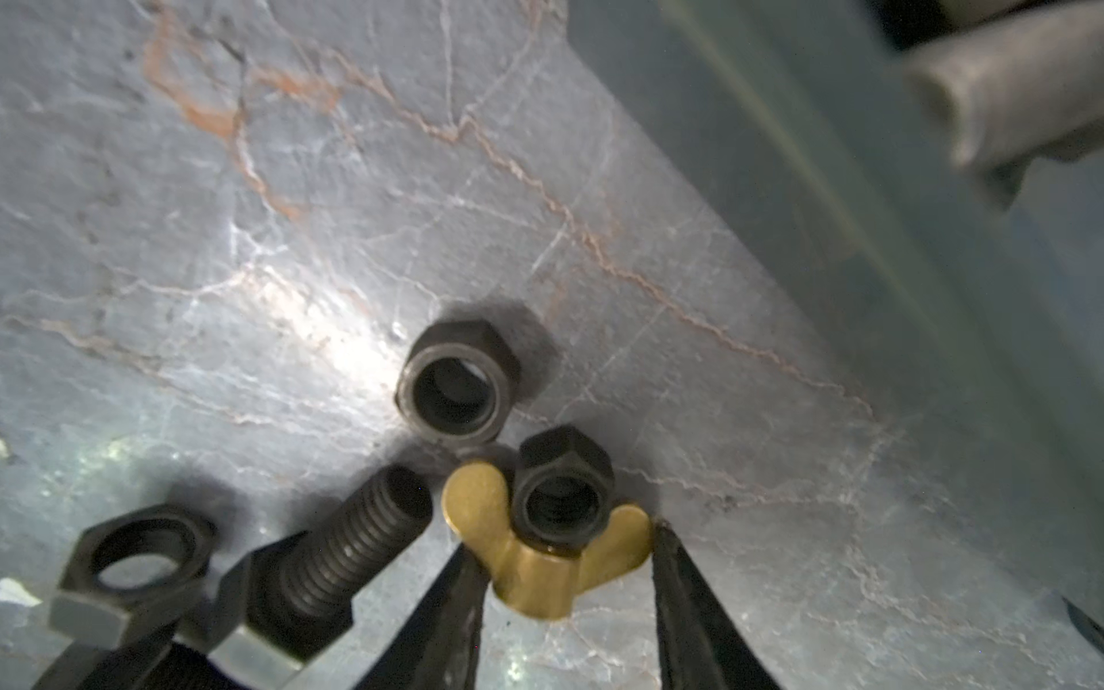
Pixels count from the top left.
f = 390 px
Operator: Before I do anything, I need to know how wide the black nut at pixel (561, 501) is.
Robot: 21 millimetres
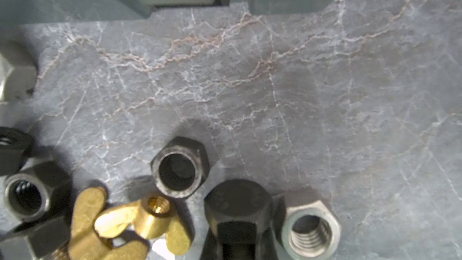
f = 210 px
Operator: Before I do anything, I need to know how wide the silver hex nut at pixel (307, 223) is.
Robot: 24 millimetres
